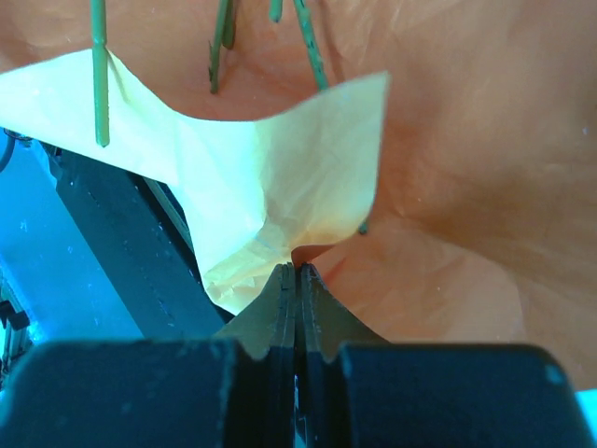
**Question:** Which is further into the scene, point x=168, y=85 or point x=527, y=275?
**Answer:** point x=168, y=85

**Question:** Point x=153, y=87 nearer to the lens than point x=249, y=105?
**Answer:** nope

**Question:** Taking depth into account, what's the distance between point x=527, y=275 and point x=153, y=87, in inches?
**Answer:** 9.5

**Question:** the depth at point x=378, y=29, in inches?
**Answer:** 5.8

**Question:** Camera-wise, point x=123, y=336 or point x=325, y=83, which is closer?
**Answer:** point x=325, y=83

